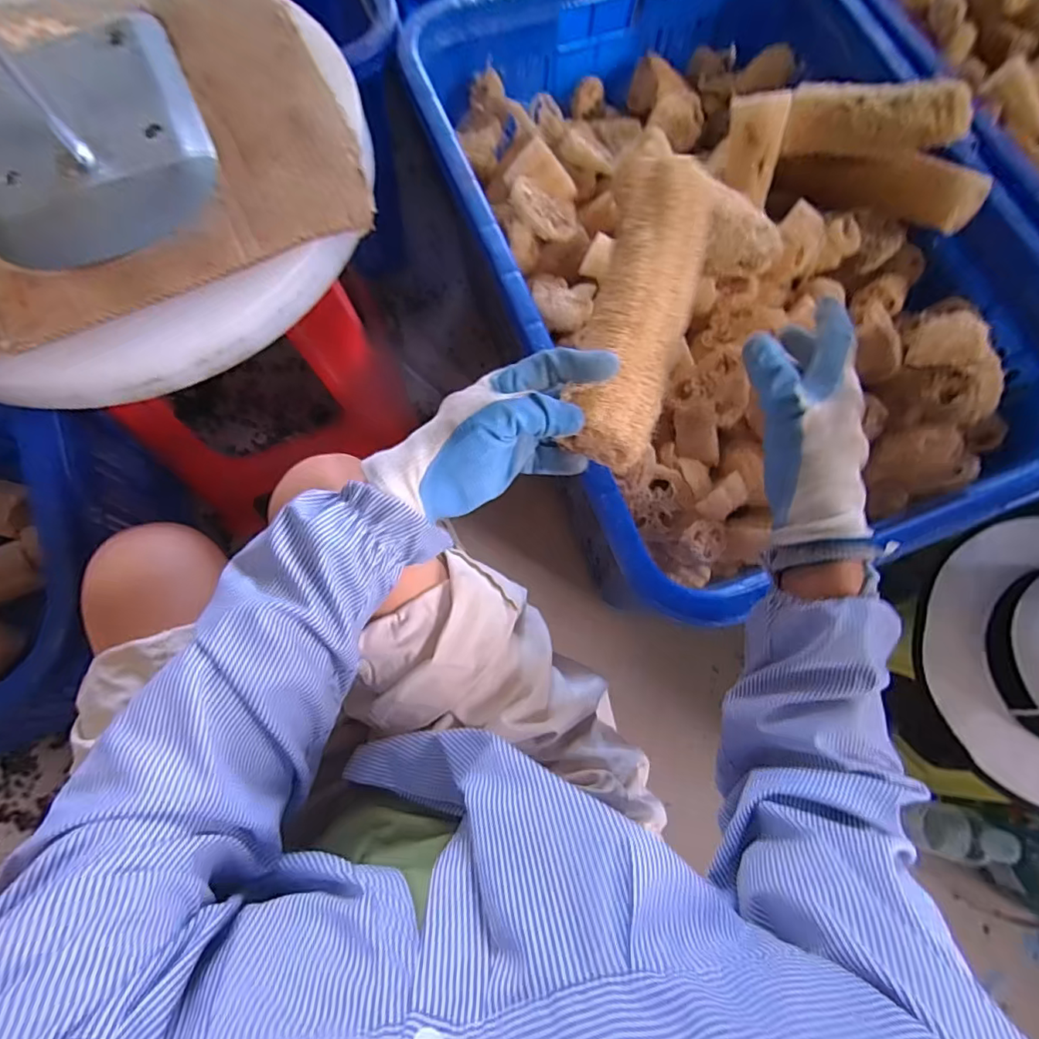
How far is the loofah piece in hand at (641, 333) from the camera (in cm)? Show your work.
Opposite edges: (688, 156), (591, 461)
Actual span: about 23.0 cm
Span in the image = sqrt((688 - 591)^2 + (461 - 156)^2) = 320 px
Focal length: about 530 px
Distance from the camera = focal length * actual span / span in the image = 530 * 23.0 / 320 = 38.1 cm
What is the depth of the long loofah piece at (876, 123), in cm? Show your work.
Opposite edges: (786, 121), (972, 117)
Actual span: about 21.3 cm
Span in the image = sqrt((972 - 786)^2 + (121 - 117)^2) = 186 px
Distance from the camera = focal length * actual span / span in the image = 530 * 21.3 / 186 = 60.7 cm
